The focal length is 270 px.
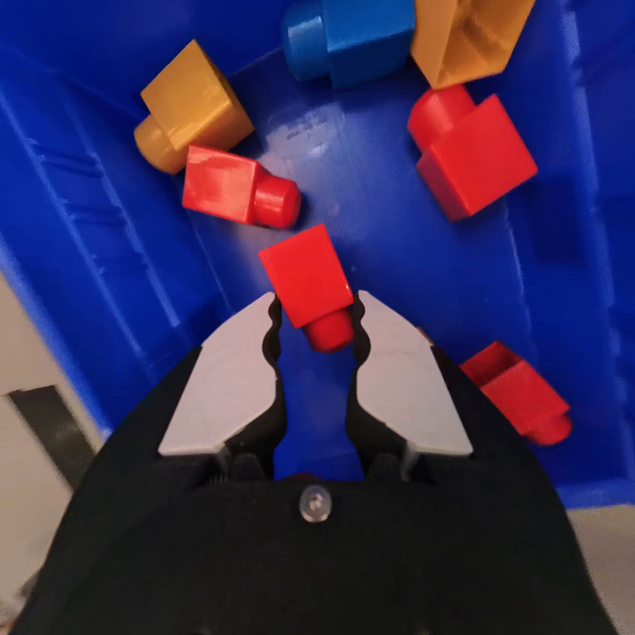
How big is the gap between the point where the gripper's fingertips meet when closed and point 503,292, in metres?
0.12

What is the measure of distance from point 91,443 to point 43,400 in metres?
0.07

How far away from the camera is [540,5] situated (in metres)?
0.10

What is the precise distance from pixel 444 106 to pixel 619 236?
8.7cm

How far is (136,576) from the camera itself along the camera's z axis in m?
0.04

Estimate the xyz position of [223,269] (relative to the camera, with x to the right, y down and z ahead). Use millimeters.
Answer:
(-65, -33, 184)

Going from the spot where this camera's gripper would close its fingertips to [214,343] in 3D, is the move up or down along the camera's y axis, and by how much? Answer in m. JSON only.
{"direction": "down", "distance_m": 0.020}

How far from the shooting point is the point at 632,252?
96 mm

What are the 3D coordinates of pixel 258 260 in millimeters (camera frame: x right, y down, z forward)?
(-40, -38, 179)

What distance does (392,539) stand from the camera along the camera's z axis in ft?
0.15

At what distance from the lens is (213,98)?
0.421 ft

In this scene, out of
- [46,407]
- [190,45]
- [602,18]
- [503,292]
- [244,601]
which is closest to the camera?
[244,601]

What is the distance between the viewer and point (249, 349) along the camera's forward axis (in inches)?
3.56

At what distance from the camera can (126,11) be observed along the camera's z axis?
10.6 centimetres

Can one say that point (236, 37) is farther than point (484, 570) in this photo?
Yes

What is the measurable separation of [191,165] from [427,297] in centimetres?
15.3

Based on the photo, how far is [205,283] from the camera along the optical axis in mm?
175

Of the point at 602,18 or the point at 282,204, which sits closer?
the point at 602,18

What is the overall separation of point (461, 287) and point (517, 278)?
31mm

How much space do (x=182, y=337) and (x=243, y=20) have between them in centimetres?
15.6

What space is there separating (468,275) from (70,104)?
0.22 m

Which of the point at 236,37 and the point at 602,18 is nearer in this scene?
the point at 602,18

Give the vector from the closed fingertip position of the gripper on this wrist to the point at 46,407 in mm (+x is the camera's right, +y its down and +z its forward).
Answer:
(-316, 116, 168)

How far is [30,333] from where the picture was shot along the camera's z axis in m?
0.28

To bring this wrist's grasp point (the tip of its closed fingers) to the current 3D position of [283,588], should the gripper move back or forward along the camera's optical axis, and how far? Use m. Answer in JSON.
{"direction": "back", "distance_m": 0.103}

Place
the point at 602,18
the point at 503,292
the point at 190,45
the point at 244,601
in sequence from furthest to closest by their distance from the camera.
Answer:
the point at 503,292
the point at 190,45
the point at 602,18
the point at 244,601

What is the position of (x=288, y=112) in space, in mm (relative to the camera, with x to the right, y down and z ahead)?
(-17, -118, 154)
